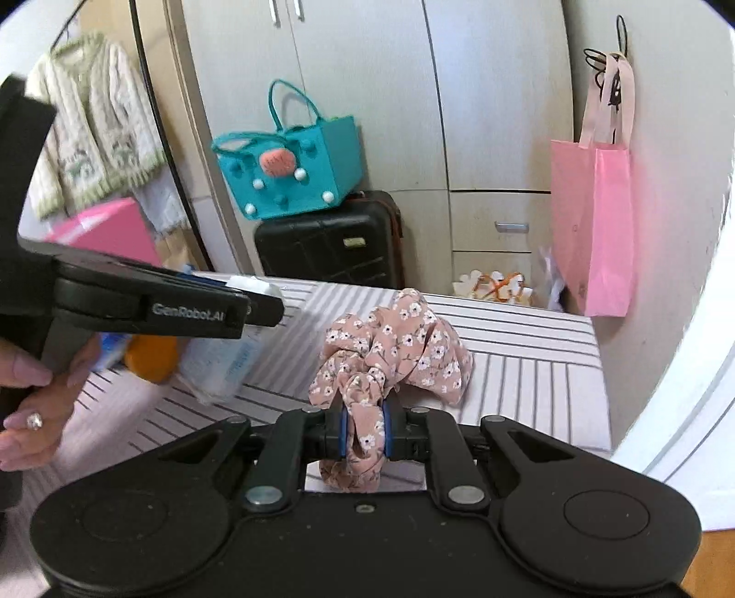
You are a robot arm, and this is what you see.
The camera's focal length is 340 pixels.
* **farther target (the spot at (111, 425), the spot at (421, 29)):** the spot at (421, 29)
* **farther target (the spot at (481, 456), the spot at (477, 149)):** the spot at (477, 149)
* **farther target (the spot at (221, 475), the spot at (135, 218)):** the spot at (135, 218)
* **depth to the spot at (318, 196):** 77.3 cm
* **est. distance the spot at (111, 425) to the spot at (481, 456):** 24.9 cm
